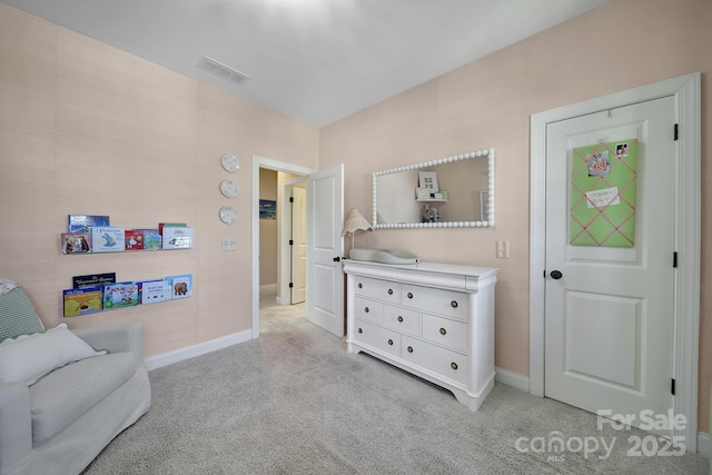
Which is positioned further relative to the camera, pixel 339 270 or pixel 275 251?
pixel 275 251

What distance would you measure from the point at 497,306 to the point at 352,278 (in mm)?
1340

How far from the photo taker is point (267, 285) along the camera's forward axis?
5.69 metres

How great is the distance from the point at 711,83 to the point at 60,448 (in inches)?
151

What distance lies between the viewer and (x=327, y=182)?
3.29 metres

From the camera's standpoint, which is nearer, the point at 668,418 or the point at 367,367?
the point at 668,418

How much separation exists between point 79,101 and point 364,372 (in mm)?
3211

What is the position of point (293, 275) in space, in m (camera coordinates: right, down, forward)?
(-1.09, 0.66, 4.53)

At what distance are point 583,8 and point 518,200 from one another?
1.31 meters

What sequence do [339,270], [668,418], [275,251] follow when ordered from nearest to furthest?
[668,418] < [339,270] < [275,251]

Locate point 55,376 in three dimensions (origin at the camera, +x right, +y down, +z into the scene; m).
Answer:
(-1.57, 0.73, 1.36)

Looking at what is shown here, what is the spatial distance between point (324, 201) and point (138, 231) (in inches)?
74.3

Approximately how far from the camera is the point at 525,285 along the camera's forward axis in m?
2.04

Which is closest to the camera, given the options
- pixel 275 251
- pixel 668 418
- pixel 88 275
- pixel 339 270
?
pixel 668 418

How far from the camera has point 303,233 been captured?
4562 millimetres

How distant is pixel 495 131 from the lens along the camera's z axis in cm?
218

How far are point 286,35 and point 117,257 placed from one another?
2288mm

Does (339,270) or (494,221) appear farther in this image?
(339,270)

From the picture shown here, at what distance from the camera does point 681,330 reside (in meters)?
1.50

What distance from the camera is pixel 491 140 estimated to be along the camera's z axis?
2201 mm

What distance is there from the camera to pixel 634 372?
1.66m

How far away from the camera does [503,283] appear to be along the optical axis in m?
2.14

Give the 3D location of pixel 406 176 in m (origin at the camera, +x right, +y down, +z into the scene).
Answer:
(0.53, -0.64, 2.74)
